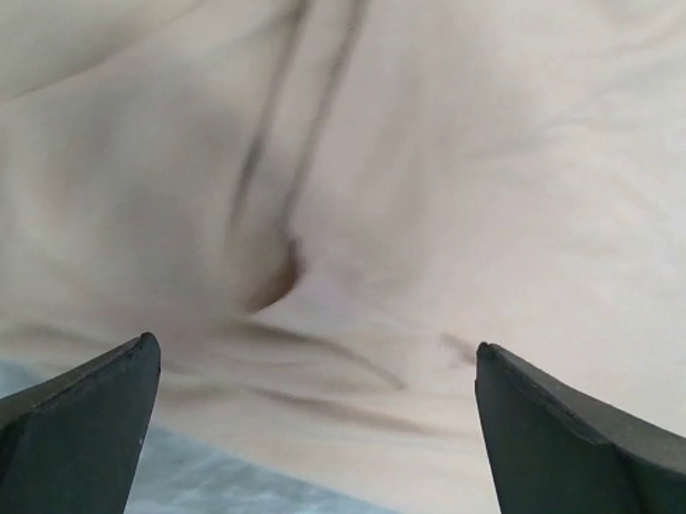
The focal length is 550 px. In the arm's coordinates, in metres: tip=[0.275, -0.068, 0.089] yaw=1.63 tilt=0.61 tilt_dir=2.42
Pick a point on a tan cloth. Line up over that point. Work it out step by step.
Tan cloth: at (519, 148)
Where the gripper would land: (233, 249)
Error right in the image ≈ 0.133 m
Error up in the image ≈ 0.028 m
Image right, in the arm's axes = (cos(yaw), sin(yaw)) = (cos(1.63), sin(1.63)) = (-0.059, 0.998)
Image up, in the arm's axes = (-sin(yaw), cos(yaw)) = (-0.998, -0.059)
Move = error right × image right + error up × image up = 0.133 × (-0.059, 0.998) + 0.028 × (-0.998, -0.059) = (-0.036, 0.131) m
Target = tip + move = (0.275, -0.068) + (-0.036, 0.131) = (0.239, 0.063) m
Distance to move = √((-0.036)² + 0.131²) = 0.136 m
Lined up before moving (within 0.02 m)? 0.136 ≥ 0.02, so no
